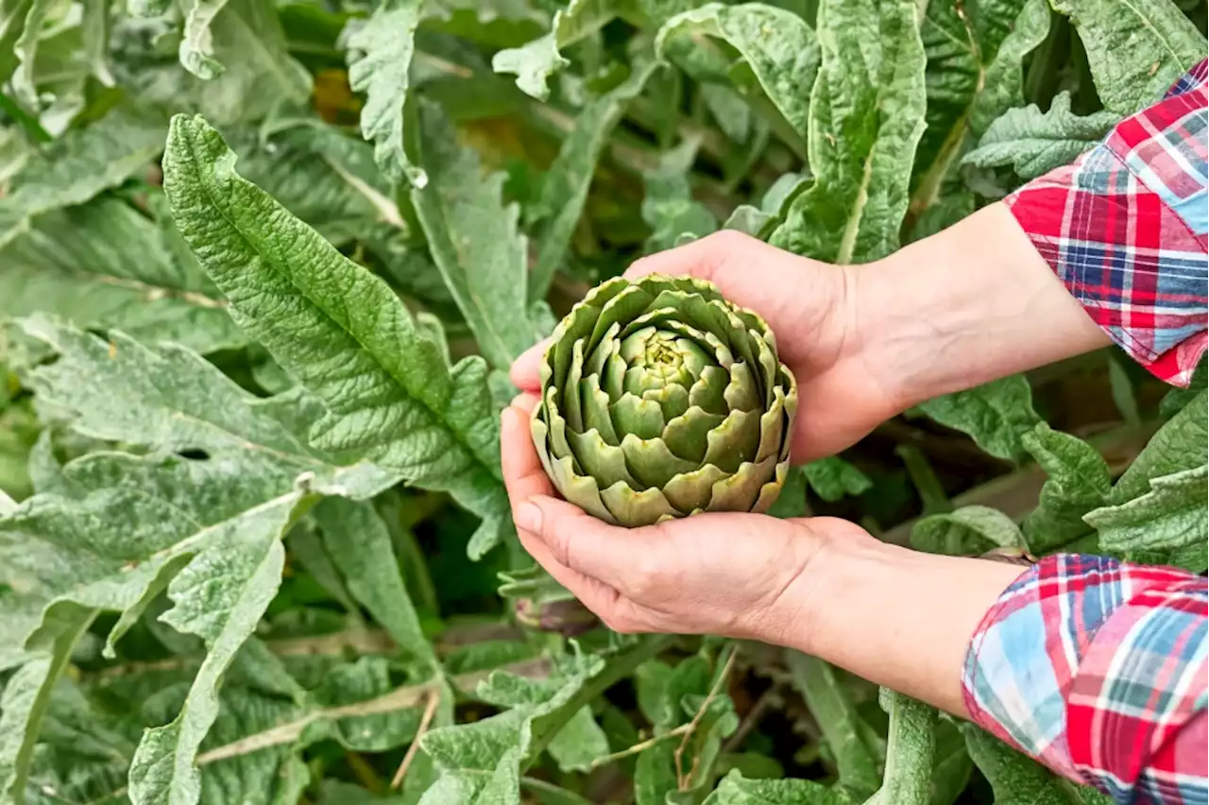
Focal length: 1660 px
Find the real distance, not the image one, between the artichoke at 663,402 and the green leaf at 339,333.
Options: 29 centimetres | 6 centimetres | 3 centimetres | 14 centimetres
14 centimetres
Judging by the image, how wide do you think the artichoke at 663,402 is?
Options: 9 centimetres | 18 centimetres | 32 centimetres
9 centimetres
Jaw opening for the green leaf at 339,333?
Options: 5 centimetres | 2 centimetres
5 centimetres
